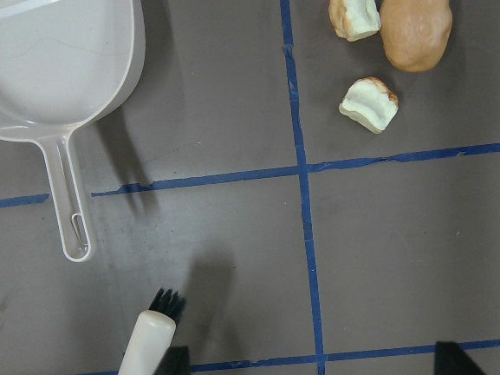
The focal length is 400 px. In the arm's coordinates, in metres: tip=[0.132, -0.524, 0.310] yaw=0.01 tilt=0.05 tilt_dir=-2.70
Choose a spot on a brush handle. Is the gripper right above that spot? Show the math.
Brush handle: at (154, 327)
Spot straight below the gripper: (301, 222)
Offset right in the picture ≈ -0.149 m
Offset up in the picture ≈ -0.089 m
Picture right, in the arm's axes = (cos(yaw), sin(yaw)) = (cos(0.01), sin(0.01)) = (1.000, 0.010)
Picture up, in the arm's axes = (-sin(yaw), cos(yaw)) = (-0.010, 1.000)
Move = offset right × picture right + offset up × picture up = -0.149 × (1.000, 0.010) + (-0.089) × (-0.010, 1.000) = (-0.148, -0.090) m
Goal = tip + move = (0.132, -0.524) + (-0.148, -0.090) = (-0.016, -0.614) m
Length of the move = √((-0.148)² + (-0.090)²) = 0.173 m
Lined up (within 0.02 m)? 0.173 ≥ 0.02, so no
